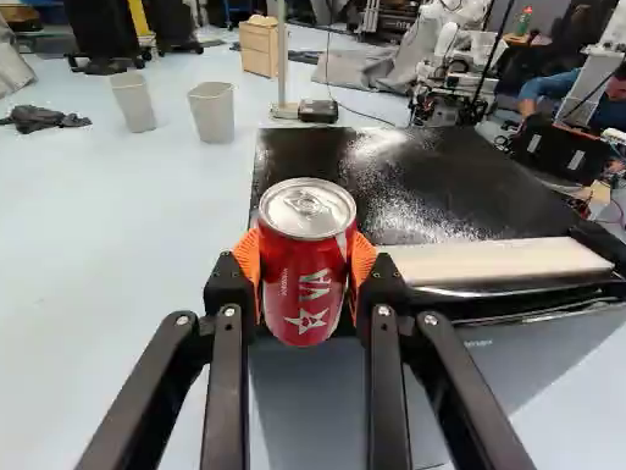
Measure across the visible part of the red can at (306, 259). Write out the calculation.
Real span ≈ 12.1 cm
Edges: (306, 178), (306, 344)
Apparent span = 344 - 178 = 166 px
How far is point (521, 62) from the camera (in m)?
2.42
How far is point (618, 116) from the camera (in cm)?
146.8
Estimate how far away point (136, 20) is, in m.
4.21
